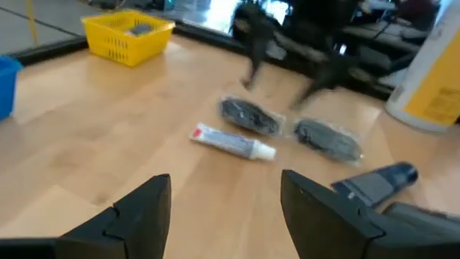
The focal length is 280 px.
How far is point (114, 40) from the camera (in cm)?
46.6
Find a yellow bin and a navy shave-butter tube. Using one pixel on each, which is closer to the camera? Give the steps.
Yellow bin: pixel (126, 48), depth ~ 46.6 cm
Navy shave-butter tube: pixel (373, 185), depth ~ 29.8 cm
Compare the depths: 29.8 < 46.6
Closer to the camera: navy shave-butter tube
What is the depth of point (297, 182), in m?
0.09
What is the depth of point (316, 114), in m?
0.46
